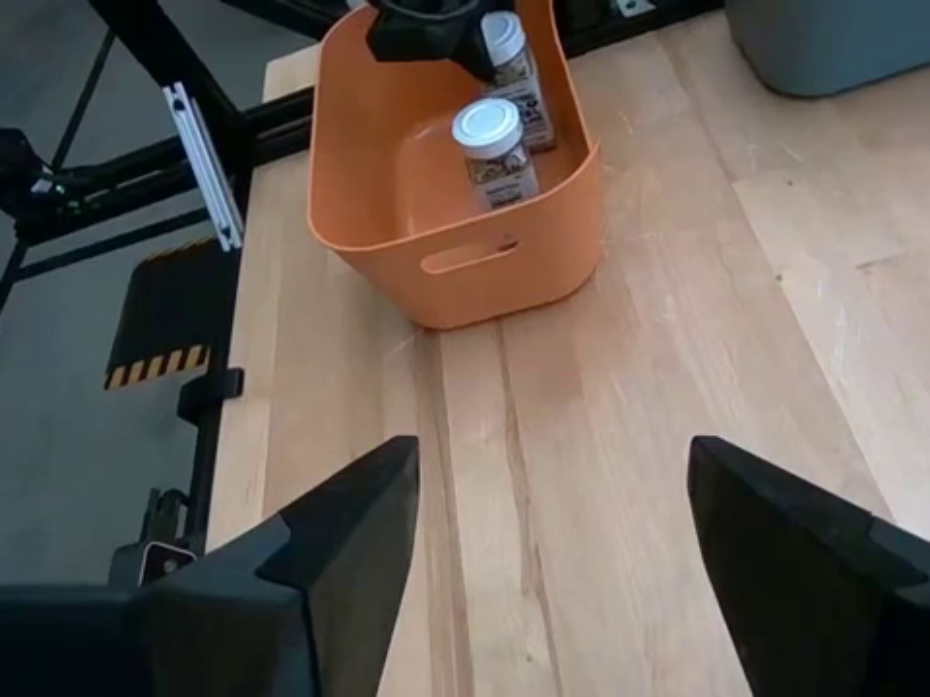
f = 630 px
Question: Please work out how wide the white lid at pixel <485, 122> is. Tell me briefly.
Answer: Something like 4.6cm.

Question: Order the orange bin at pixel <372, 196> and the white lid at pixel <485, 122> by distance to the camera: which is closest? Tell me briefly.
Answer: The white lid sits closer.

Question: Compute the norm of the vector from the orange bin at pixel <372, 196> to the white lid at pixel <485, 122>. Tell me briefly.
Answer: Just about 13.8cm.

